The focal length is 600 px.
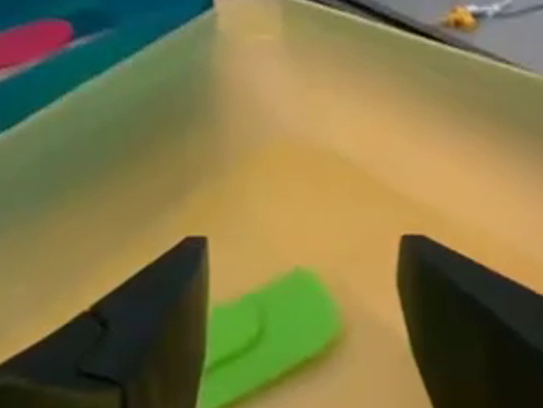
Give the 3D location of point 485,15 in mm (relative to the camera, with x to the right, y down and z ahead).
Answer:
(721, -638, 1999)

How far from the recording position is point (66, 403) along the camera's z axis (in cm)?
4.6

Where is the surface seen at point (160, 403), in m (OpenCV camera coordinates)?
(-0.013, 0.024, 0.072)

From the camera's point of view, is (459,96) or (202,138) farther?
(202,138)

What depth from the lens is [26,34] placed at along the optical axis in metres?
0.346

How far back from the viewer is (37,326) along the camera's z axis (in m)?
0.218

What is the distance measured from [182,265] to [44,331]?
0.149 metres

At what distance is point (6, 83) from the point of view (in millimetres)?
215

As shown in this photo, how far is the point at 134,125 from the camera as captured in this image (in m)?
0.223

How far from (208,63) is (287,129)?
55 mm

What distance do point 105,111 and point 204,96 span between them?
5.0cm

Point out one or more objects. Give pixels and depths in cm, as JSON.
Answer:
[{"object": "red spoon", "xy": [4, 48], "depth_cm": 33.7}]

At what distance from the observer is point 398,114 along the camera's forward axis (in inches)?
9.64

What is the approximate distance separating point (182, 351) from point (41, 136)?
13.5cm

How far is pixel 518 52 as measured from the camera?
1.837 metres

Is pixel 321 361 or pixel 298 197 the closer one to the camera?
pixel 321 361

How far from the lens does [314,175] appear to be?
0.848ft

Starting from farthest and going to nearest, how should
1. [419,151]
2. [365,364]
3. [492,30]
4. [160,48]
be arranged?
[492,30], [419,151], [160,48], [365,364]
